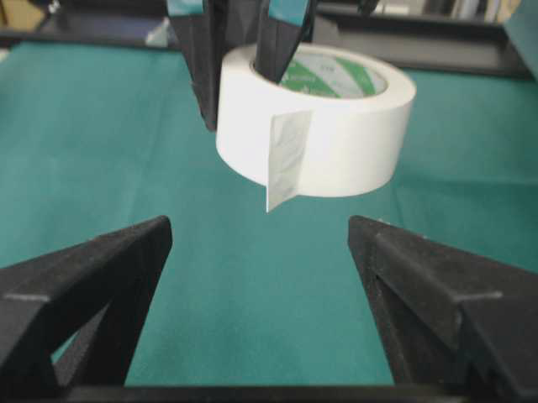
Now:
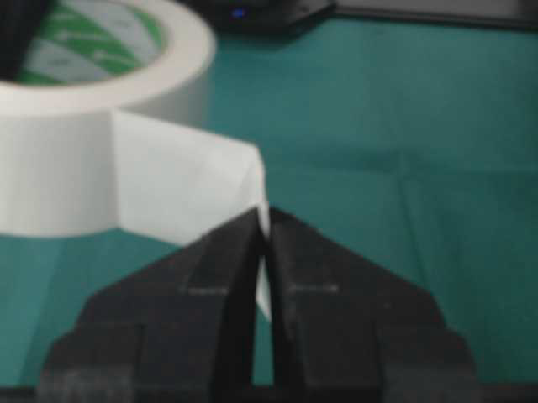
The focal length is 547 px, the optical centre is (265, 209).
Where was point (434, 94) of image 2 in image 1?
[448, 139]
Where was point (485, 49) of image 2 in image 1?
[493, 107]
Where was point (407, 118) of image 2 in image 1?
[426, 157]
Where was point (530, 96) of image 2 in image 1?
[530, 144]
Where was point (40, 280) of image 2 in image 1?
hidden
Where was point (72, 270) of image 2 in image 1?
hidden
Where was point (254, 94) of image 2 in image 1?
hidden
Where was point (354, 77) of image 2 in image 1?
hidden
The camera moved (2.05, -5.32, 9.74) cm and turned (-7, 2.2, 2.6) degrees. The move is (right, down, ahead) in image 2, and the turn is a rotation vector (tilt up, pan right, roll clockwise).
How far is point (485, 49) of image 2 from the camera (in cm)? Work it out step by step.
In image 1: (493, 107)
Lens distortion: small
Without the rotation = (493, 107) rotated by (7, -2.2, -2.6) degrees = (469, 28)
Shift in y = 28 - 49 = -21 px
Pixels from centre = 28 - 209 = -181 px
Depth = (focal length · move down - pixels from centre · move ahead) / shift = (547 · (-5.32) - (-181) · 9.74) / (-21) = (-2910.04 - (-1762.94)) / (-21) = -1147.1 / (-21) = 54.6 cm
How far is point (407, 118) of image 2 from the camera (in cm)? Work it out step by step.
In image 1: (426, 157)
Lens distortion: small
Without the rotation = (426, 157) rotated by (7, -2.2, -2.6) degrees = (402, 82)
Shift in y = 82 - 118 = -36 px
Pixels from centre = 82 - 209 = -127 px
Depth = (focal length · move down - pixels from centre · move ahead) / shift = (547 · (-5.32) - (-127) · 9.74) / (-36) = (-2910.04 - (-1236.98)) / (-36) = -1673.06 / (-36) = 46.5 cm
